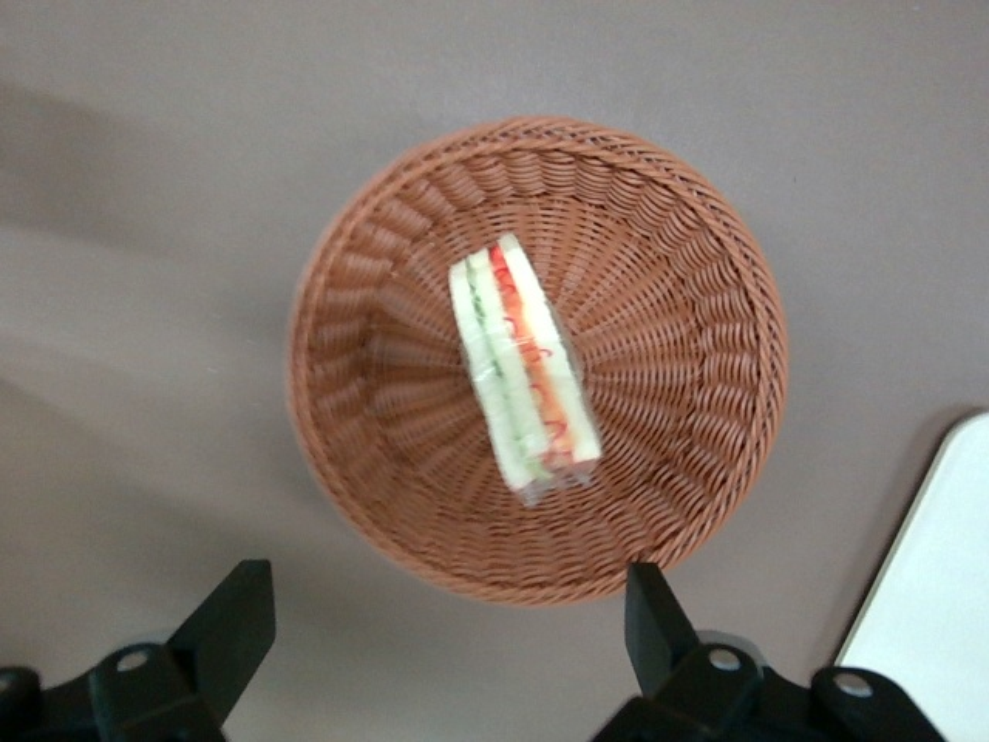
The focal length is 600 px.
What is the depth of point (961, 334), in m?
0.388
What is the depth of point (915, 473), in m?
0.411
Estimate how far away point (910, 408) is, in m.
0.400
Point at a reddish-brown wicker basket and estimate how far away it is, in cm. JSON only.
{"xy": [654, 274], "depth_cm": 37.5}
